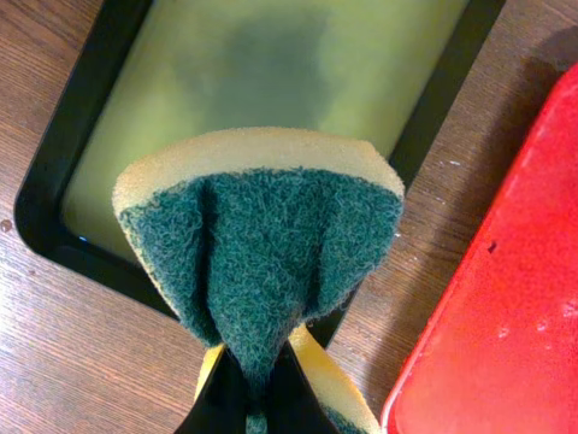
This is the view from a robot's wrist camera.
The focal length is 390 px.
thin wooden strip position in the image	not in view
the point at [81, 212] camera range	9 inches
Euclidean the point at [137, 382]–the point at [15, 340]	3 inches
